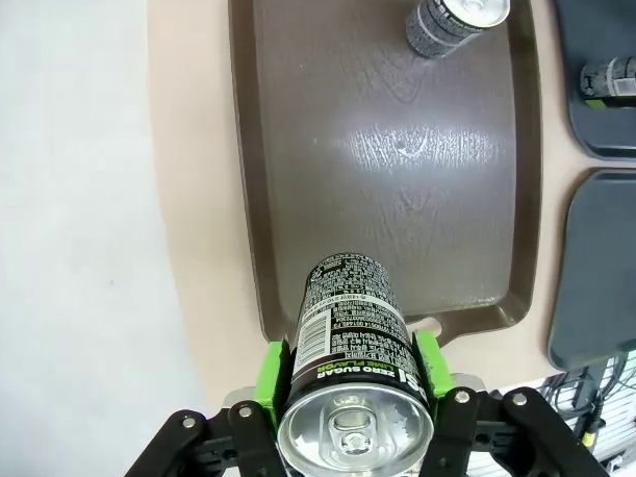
[request] Which of these two is further from the camera: the black soda can located at column 353, row 348, the brown tray located at column 406, row 176? Answer in JSON.
[reply] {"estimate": "brown tray"}
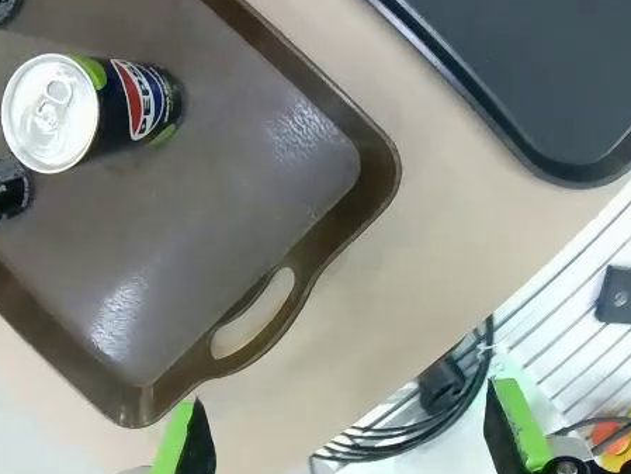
[request] Which of these two is further from the camera: the cans located at column 87, row 114, the spot at pixel column 120, row 142? Answer in JSON.
[reply] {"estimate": "spot at pixel column 120, row 142"}
